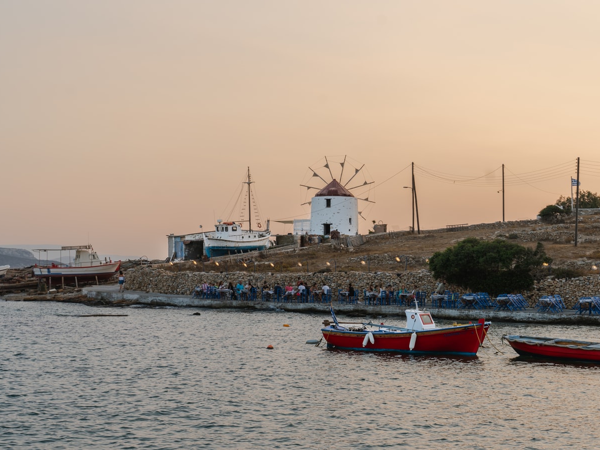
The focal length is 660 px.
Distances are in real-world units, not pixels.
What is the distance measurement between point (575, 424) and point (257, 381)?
34.6ft

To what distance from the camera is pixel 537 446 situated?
15.6 m

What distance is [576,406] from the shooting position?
746 inches

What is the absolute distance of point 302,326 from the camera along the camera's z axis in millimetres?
35971

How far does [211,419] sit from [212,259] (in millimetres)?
47453

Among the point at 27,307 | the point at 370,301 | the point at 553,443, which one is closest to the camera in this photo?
the point at 553,443

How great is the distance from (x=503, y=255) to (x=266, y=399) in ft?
74.9

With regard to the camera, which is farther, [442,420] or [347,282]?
[347,282]

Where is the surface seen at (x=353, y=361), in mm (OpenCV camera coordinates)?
(2156, 5526, 26486)

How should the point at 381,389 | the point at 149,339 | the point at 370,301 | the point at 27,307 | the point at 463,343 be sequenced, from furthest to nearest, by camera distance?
the point at 27,307 > the point at 370,301 > the point at 149,339 > the point at 463,343 > the point at 381,389

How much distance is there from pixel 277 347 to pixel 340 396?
29.9ft

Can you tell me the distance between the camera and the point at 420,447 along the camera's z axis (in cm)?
1581

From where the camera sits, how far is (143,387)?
73.8 ft

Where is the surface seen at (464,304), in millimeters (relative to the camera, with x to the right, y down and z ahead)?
(9606, 4646, 38422)

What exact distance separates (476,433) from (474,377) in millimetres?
6512

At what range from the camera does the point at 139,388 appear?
882 inches

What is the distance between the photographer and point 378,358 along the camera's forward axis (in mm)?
27073

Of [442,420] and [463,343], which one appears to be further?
[463,343]

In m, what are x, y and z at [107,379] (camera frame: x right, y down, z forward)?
(-7.06, 5.65, 23.96)

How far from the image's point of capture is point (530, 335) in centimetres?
2976

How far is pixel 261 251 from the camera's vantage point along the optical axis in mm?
66783

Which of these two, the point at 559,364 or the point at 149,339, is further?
the point at 149,339

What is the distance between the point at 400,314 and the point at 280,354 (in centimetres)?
1275
